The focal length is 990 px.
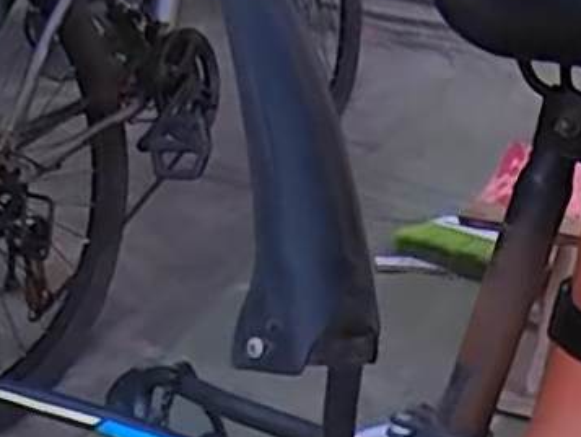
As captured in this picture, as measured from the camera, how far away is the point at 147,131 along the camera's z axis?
4.644 ft

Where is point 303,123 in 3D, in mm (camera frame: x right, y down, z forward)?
(8, -55, 588)

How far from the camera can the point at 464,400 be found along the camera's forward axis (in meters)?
0.503

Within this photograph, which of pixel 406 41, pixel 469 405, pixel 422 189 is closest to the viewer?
pixel 469 405

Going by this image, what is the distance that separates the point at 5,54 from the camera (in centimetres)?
129.0

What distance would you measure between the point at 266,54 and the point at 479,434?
0.833ft

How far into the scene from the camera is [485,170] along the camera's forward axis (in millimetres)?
2260

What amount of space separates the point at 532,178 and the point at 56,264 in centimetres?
96.3

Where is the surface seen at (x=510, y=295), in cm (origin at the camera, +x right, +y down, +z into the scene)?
(11.1, 3.9, 49.0)

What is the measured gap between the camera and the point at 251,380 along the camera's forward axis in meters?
1.441

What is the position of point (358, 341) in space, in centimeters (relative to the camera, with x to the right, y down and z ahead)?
(4.1, 7.4, 58.5)

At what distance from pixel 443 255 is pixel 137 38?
1.909ft

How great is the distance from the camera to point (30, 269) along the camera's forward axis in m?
1.282

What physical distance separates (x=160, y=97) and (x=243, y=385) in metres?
0.432

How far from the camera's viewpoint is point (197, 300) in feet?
5.237

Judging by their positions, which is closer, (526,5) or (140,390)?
(526,5)

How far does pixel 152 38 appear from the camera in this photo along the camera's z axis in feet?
4.666

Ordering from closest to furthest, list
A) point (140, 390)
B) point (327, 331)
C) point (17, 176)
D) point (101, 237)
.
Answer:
point (327, 331)
point (140, 390)
point (17, 176)
point (101, 237)

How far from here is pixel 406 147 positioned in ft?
7.206

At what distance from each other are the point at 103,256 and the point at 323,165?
914 millimetres

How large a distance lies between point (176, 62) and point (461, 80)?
1055 mm

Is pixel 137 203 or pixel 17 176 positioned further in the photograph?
pixel 137 203

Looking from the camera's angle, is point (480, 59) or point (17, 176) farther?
point (480, 59)
